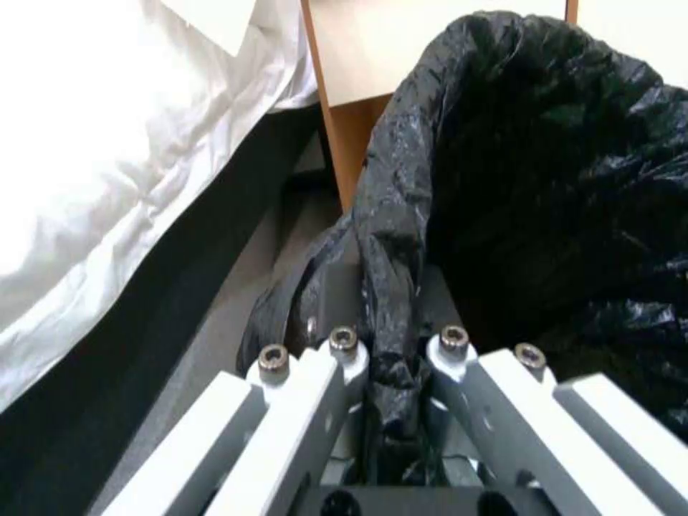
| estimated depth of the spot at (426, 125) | 11.9 centimeters |
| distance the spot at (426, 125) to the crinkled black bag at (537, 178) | 9.9 centimeters |
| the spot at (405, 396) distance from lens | 8.8 centimeters |
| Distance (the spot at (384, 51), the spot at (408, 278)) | 52.6 centimeters |
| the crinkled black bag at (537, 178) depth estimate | 18.3 centimeters |
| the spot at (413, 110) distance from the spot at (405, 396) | 7.3 centimeters |
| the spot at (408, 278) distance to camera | 10.2 centimeters |
